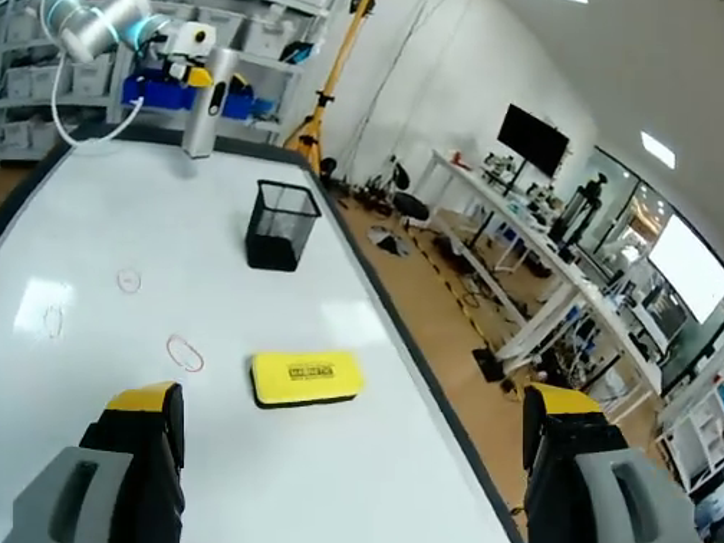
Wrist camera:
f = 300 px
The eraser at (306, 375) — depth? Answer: I'd estimate 275 millimeters.
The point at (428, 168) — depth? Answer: I'd estimate 2372 millimeters.
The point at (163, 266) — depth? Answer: I'd estimate 317 millimeters.
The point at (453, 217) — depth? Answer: I'd estimate 3539 millimeters.
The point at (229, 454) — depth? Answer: I'd estimate 205 millimeters.
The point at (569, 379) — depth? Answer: I'd estimate 1875 millimeters.
